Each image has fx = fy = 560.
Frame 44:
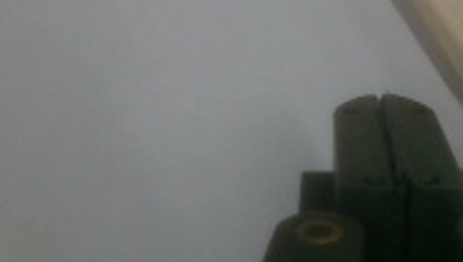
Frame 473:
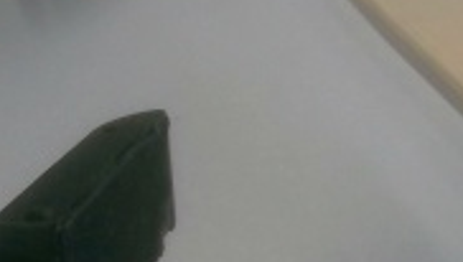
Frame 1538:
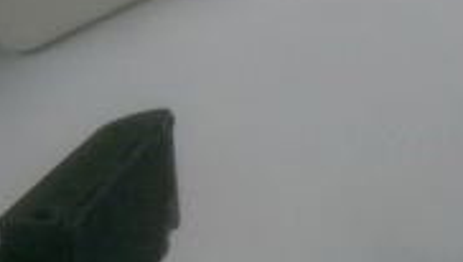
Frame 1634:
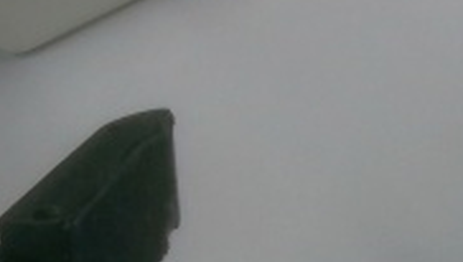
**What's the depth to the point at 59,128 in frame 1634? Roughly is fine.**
325 millimeters.

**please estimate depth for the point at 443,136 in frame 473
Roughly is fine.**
210 millimeters.

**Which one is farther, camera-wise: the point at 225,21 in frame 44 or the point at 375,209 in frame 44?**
The point at 225,21 in frame 44.

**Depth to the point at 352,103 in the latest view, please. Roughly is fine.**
277 millimeters.

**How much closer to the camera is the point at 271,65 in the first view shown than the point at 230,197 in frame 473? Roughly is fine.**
73 millimeters.

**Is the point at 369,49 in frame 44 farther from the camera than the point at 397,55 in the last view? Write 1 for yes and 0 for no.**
0

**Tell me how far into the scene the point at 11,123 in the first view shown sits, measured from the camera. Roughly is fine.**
149 millimeters.

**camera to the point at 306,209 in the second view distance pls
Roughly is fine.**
205 millimeters.

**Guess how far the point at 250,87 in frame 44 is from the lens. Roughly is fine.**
144 millimeters.

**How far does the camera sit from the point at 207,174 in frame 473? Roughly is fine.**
227 millimeters.

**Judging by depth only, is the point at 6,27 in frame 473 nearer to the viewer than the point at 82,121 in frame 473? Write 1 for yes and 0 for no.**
0

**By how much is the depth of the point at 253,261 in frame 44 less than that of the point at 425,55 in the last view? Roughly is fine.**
155 millimeters.

